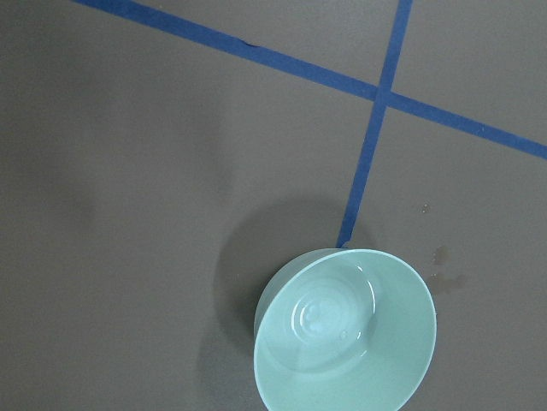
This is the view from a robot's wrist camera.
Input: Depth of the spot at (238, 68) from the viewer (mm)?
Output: About 235 mm.
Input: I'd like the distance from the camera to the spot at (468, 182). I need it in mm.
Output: About 293 mm.
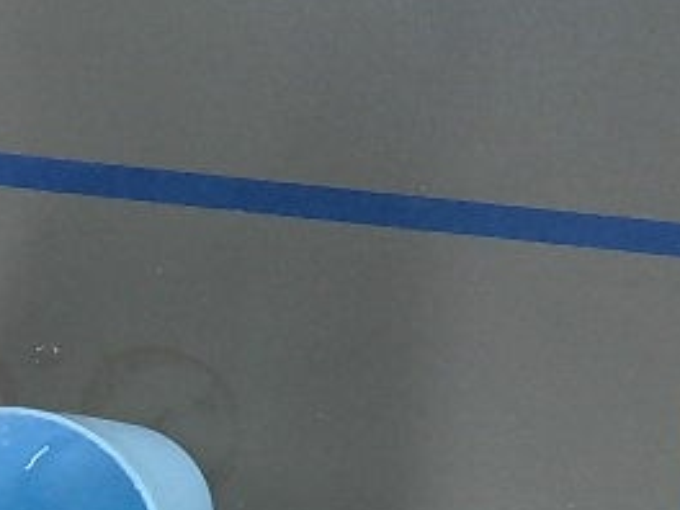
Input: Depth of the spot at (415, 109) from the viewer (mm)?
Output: About 358 mm.
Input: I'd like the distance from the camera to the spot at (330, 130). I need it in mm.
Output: About 361 mm.
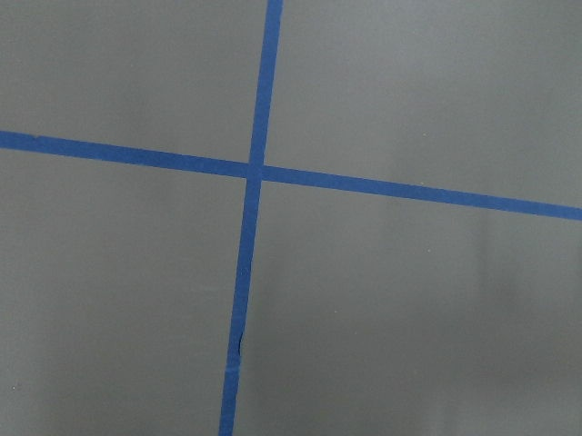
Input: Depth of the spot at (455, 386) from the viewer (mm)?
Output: About 333 mm.
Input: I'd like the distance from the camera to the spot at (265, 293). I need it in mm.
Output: About 291 mm.
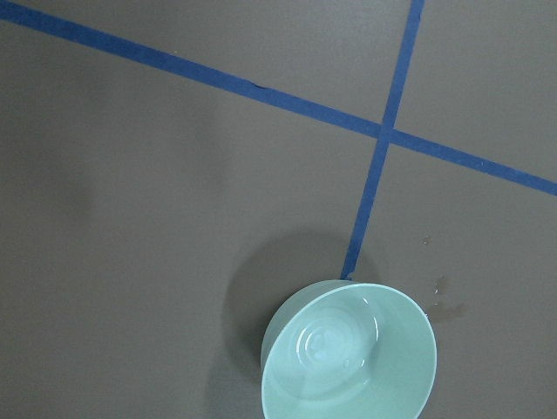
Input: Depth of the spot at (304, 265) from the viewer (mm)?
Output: About 277 mm.
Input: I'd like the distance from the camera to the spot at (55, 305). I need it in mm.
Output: About 237 mm.
